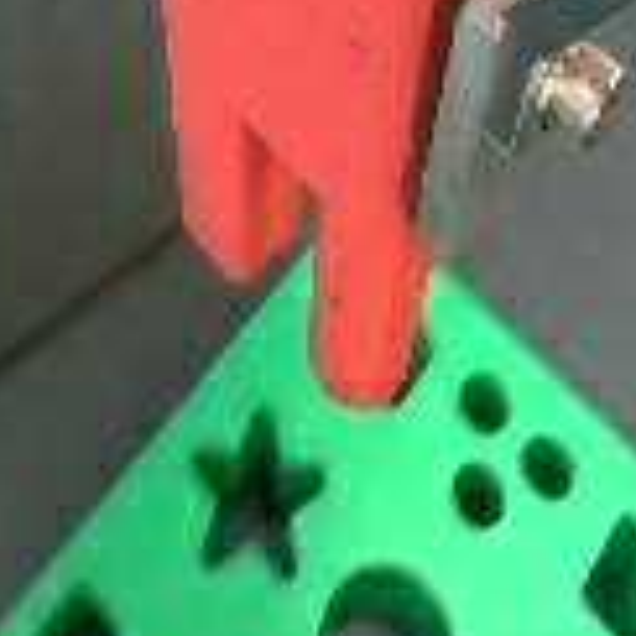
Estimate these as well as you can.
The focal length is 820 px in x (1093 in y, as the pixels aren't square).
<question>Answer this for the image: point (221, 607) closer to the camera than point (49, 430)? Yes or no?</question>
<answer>Yes</answer>
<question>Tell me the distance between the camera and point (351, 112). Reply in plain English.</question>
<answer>Point (351, 112) sits 13.4 cm from the camera.</answer>
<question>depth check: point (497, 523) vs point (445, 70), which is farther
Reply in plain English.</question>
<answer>Of point (497, 523) and point (445, 70), the one with the larger depth is point (497, 523).</answer>
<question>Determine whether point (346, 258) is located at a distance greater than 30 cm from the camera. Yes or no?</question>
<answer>No</answer>
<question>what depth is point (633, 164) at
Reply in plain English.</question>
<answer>Measured from the camera, point (633, 164) is 48.3 cm away.</answer>
